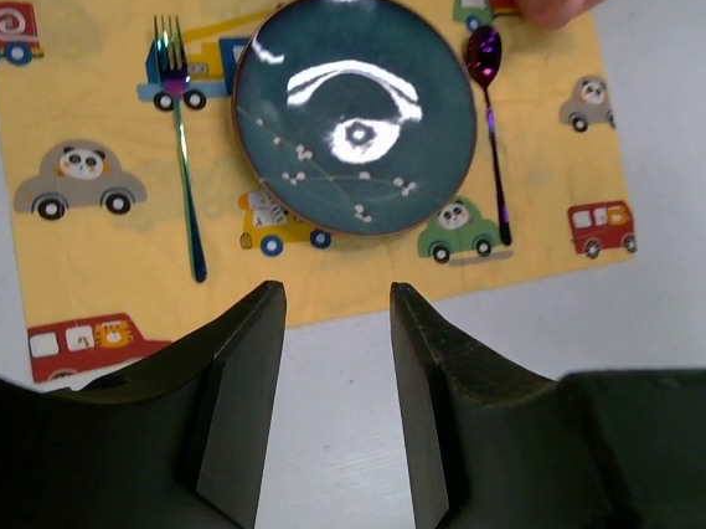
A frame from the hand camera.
Euclidean distance, fingertips → the glossy round teal ceramic plate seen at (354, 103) (mm)? Use a full sentence. The distance separating the glossy round teal ceramic plate from the fingertips is 308mm.
What's the distance between the gripper's fingertips and the fork (mm)? Use a full sentence. From the fingertips, the distance to the fork comes to 332mm.
